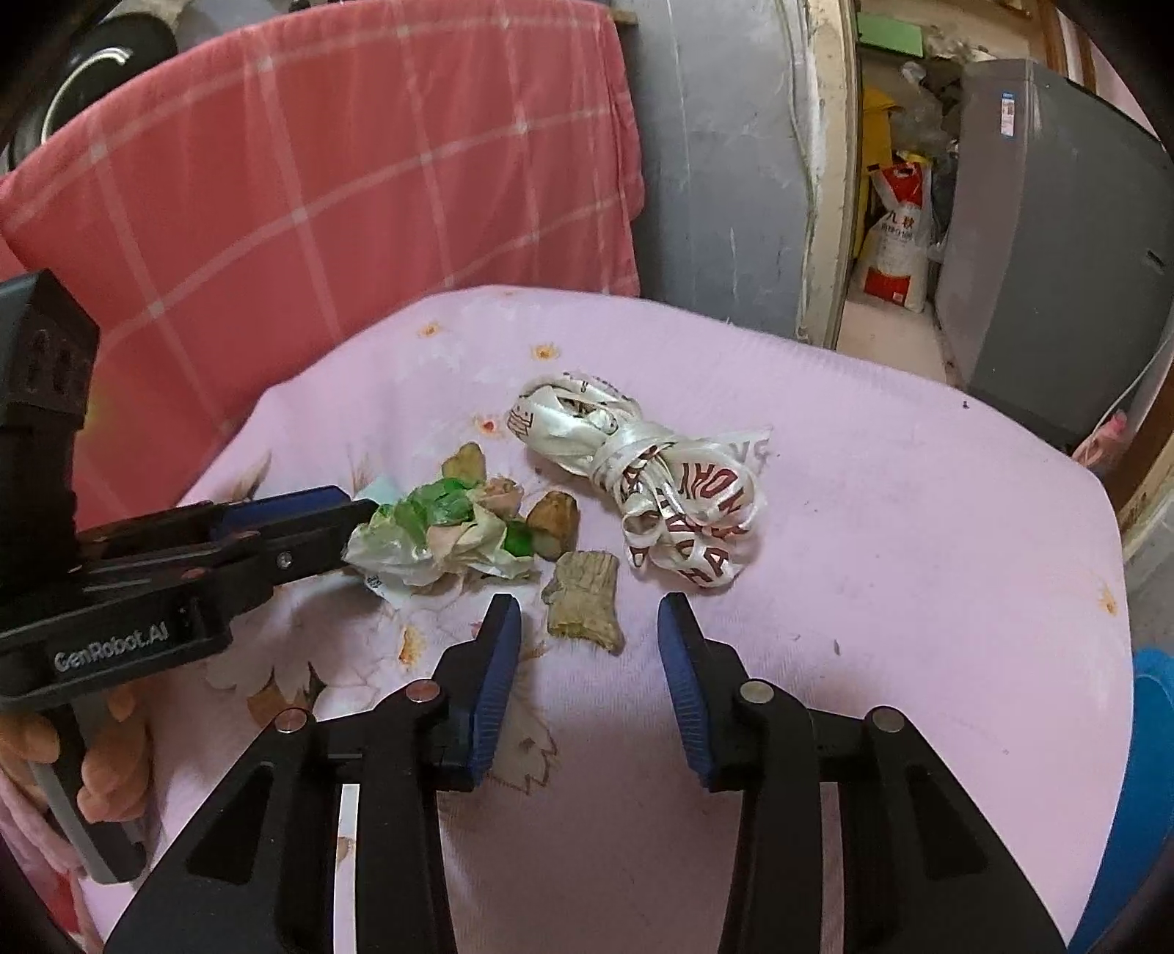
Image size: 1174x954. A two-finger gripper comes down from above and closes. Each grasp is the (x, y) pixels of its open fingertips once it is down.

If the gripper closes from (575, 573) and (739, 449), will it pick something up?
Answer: Yes

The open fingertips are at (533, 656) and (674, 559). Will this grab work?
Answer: No

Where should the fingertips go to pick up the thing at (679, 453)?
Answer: [[562, 514], [682, 428]]

